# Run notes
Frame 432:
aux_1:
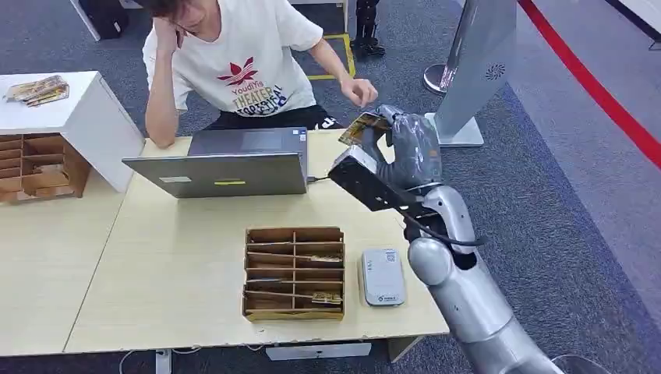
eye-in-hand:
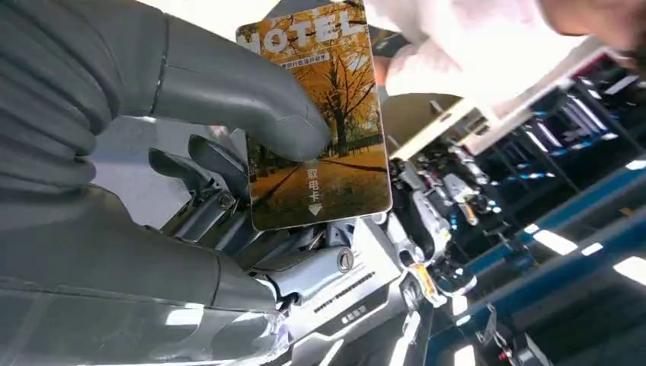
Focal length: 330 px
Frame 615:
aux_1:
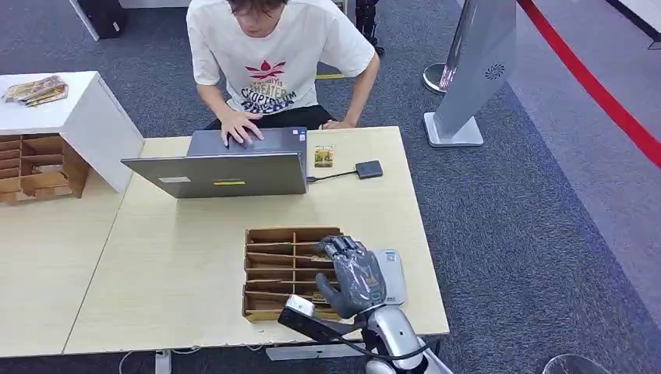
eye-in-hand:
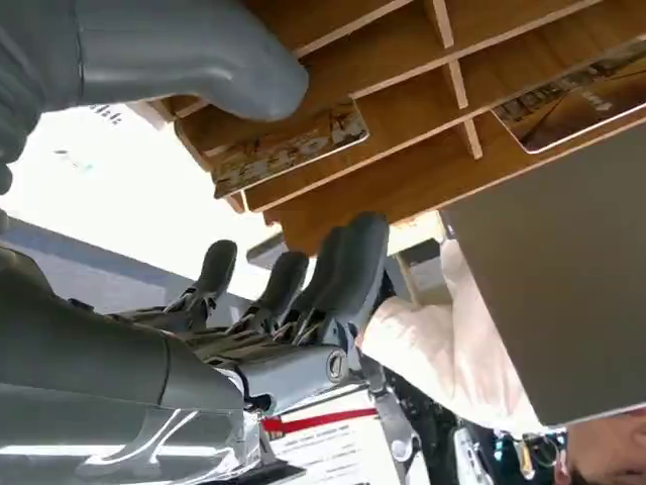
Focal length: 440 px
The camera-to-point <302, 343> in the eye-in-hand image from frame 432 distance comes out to 8.09 meters.
